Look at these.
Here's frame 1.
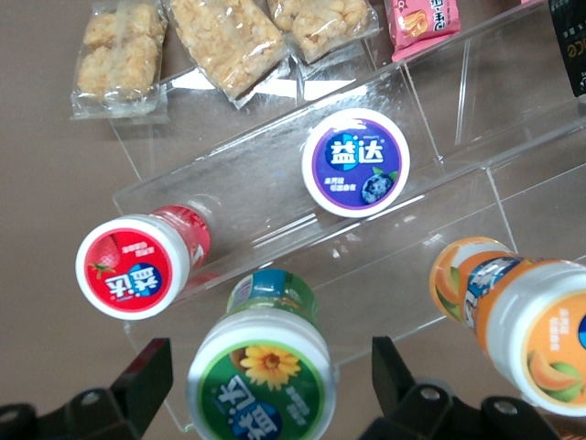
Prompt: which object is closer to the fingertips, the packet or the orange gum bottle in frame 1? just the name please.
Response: orange gum bottle

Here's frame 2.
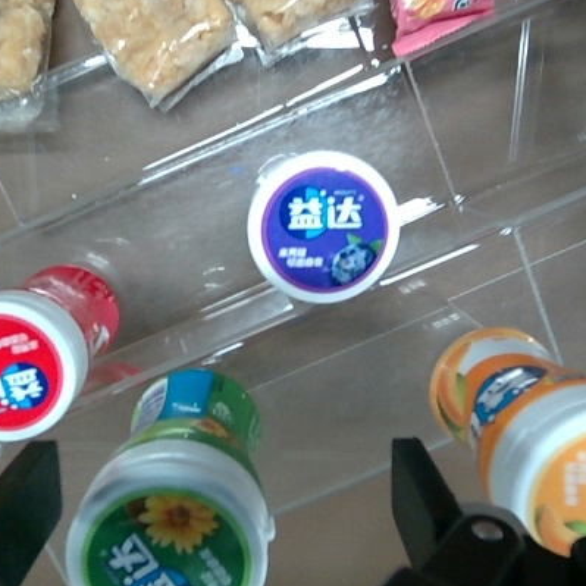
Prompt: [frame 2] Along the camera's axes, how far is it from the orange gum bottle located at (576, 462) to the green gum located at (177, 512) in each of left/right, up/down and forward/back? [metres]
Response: left 0.106, down 0.012, back 0.001

